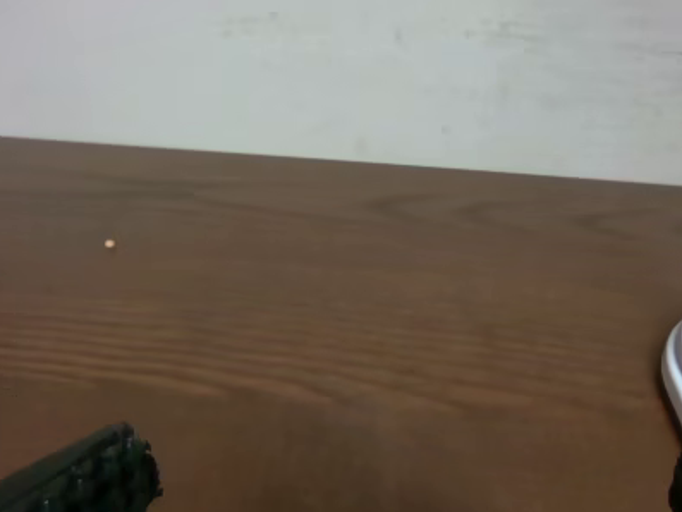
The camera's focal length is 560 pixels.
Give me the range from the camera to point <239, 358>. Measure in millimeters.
Its depth is about 351 mm.
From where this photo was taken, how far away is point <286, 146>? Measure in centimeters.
About 61.4 cm.
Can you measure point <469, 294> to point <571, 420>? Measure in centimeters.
It comes to 12.8 cm.
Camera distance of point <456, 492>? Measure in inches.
10.5 in or so.
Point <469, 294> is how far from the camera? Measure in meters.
0.406 m.
